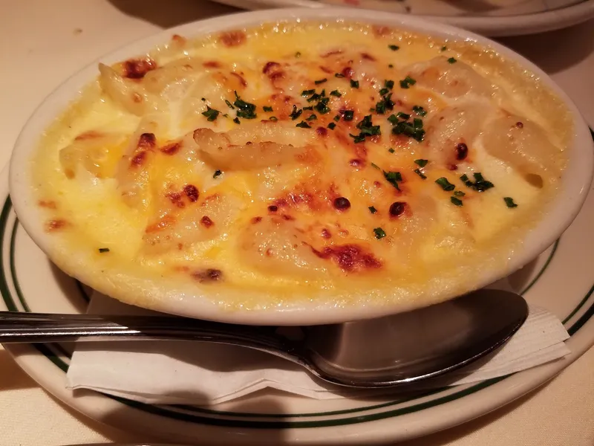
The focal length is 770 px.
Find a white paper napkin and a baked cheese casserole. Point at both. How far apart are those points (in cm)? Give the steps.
White paper napkin: pixel (257, 368), depth ≈ 23.8 cm
Baked cheese casserole: pixel (299, 166), depth ≈ 25.1 cm
Gap in the image plane ≈ 6.5 cm
Depth gap = 25.1 - 23.8 = 1.3 cm
Total distance = √(gap in the image plane² + depth gap²) = √(6.5² + 1.3²) = 6.6 cm
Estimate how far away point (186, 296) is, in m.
0.220
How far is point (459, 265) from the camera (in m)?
0.233
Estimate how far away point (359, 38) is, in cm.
31.6
